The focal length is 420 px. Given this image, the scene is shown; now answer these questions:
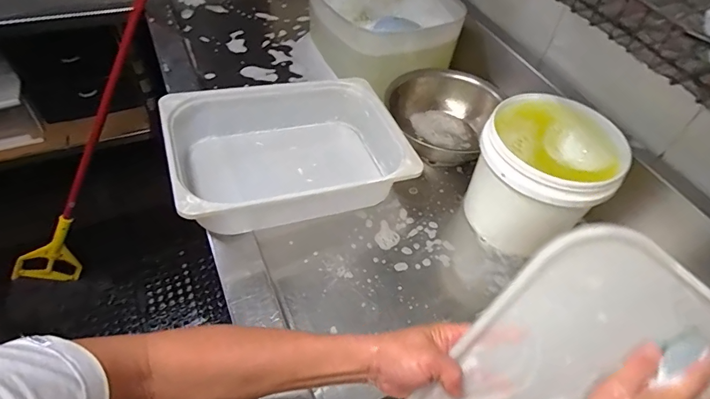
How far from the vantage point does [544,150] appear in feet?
2.249

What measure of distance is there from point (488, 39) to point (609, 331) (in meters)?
0.788

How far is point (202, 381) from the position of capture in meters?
0.400

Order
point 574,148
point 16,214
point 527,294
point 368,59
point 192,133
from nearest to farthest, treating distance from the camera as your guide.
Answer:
point 527,294 < point 574,148 < point 192,133 < point 368,59 < point 16,214

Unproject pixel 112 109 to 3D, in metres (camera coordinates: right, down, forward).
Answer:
(-0.803, -0.300, 1.391)

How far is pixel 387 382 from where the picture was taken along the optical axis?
431mm

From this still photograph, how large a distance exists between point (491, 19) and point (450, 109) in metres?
0.235

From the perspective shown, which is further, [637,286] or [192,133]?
[192,133]

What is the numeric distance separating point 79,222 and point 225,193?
94.5 centimetres

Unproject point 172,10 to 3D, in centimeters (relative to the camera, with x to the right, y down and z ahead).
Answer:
(-46.1, -47.7, 105.8)

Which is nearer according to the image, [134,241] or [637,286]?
[637,286]

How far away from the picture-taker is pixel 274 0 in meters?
1.278

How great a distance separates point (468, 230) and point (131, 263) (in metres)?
1.231

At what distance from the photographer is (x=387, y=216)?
78.1 cm

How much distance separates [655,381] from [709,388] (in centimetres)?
5.3

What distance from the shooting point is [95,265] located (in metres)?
1.444

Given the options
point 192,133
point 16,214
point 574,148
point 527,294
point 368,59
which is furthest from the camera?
point 16,214

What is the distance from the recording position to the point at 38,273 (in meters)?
1.355

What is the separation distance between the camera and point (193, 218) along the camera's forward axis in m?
0.597

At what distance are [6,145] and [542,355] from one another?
1.554 meters

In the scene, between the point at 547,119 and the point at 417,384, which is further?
the point at 547,119

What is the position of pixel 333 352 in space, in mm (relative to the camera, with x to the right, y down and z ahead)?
(-22, 156, 428)

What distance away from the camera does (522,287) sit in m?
0.412
